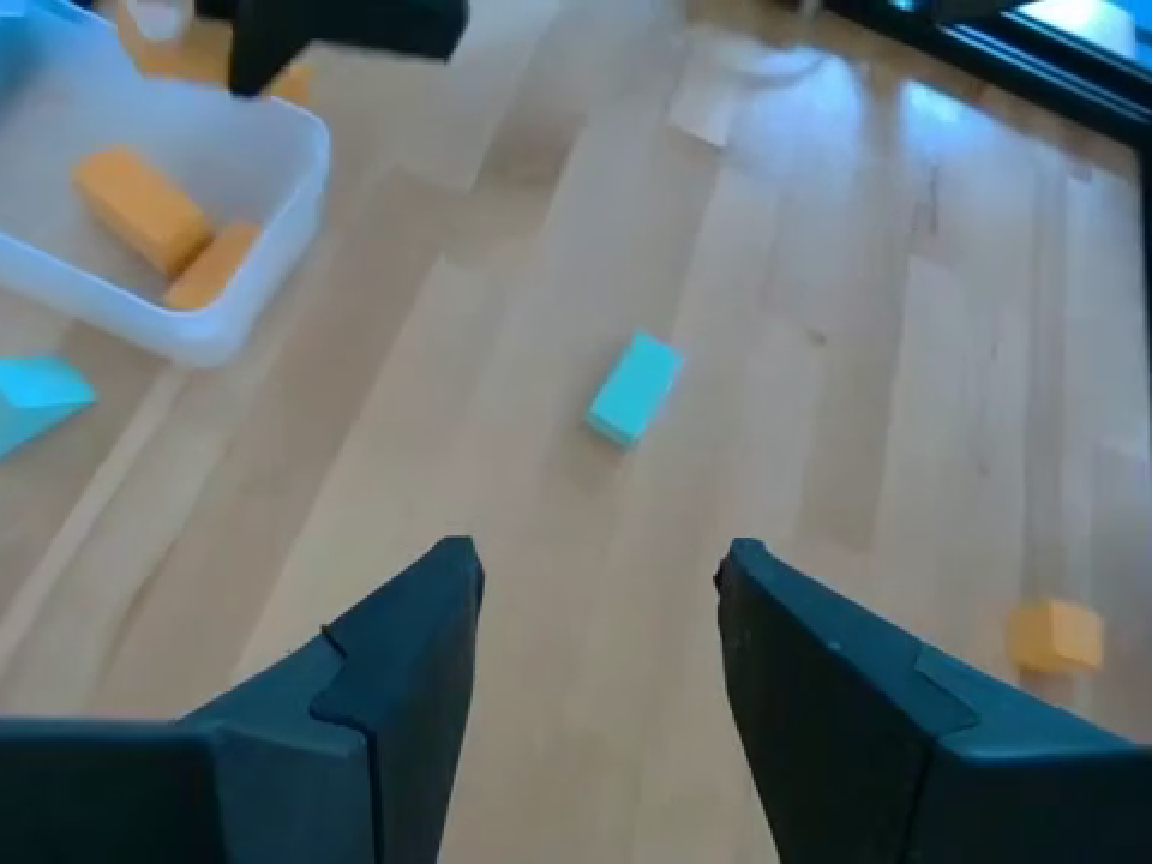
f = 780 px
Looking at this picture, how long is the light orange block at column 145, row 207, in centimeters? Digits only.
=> 7.0
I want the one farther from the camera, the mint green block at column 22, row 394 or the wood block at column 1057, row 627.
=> wood block
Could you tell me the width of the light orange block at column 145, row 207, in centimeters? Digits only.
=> 3.7
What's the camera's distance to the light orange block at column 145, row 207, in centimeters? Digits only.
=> 38.3
